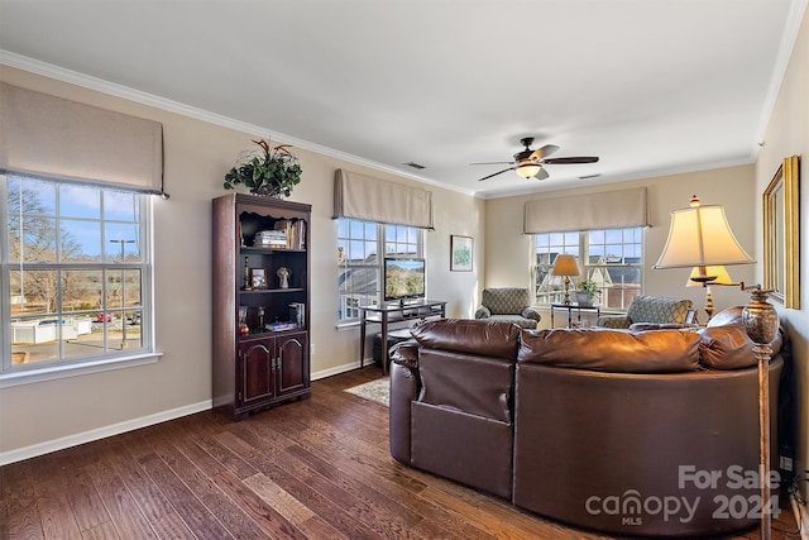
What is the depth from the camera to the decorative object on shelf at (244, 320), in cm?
344.7
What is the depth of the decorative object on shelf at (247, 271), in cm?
352.3
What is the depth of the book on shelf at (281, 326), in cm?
359.6
